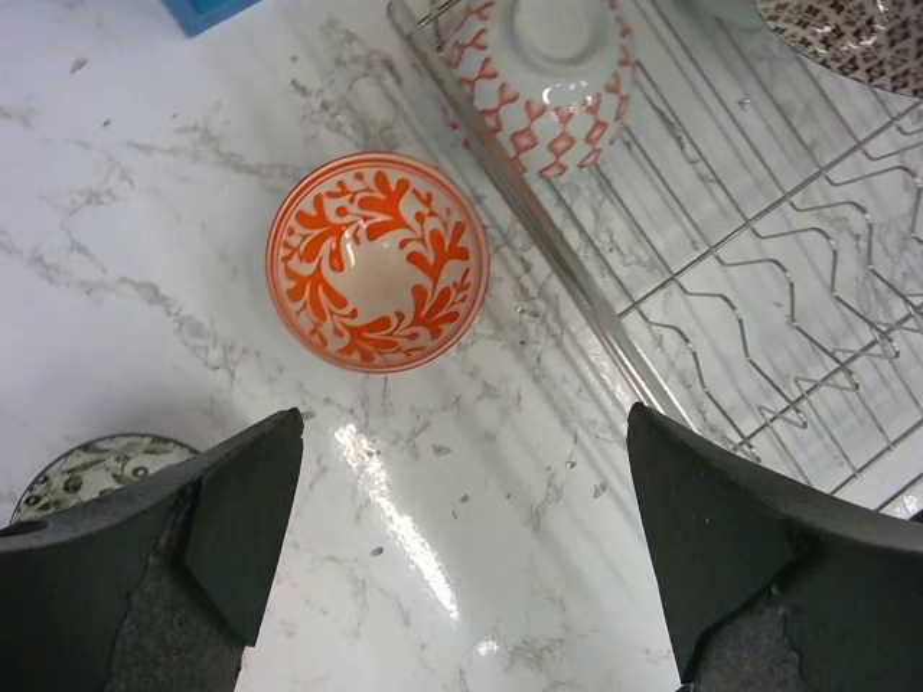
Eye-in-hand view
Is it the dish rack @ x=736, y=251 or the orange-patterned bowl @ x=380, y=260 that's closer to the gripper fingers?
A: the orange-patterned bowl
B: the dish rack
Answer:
A
